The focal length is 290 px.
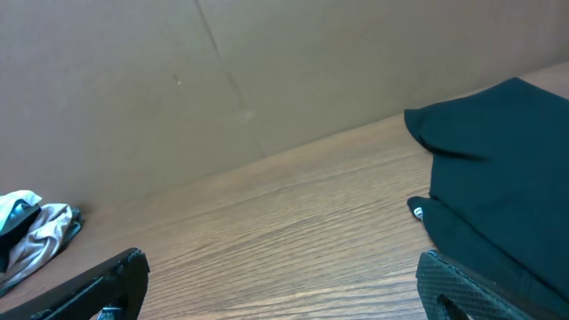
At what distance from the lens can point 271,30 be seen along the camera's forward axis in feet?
1.71

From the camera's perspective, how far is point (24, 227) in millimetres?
585

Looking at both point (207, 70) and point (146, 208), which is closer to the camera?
point (207, 70)

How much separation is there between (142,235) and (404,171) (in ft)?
1.57

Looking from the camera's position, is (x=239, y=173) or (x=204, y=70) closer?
(x=204, y=70)

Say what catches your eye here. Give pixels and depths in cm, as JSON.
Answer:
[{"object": "clothes", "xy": [498, 178], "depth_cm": 33.2}]

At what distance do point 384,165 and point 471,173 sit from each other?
0.405 ft

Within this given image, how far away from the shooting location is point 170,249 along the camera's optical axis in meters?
0.47

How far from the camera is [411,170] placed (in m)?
0.42

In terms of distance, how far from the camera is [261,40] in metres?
0.53

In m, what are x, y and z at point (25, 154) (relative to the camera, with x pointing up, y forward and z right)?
(0.011, 0.664, -0.597)

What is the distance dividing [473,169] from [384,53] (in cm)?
28.2

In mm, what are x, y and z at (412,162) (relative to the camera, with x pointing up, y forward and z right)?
(-5, 433, 197)

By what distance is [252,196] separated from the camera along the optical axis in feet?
1.71

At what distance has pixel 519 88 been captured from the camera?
18.54 inches

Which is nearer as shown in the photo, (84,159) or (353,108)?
(353,108)

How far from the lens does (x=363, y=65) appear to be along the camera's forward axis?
553mm

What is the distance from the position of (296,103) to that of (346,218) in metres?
0.29
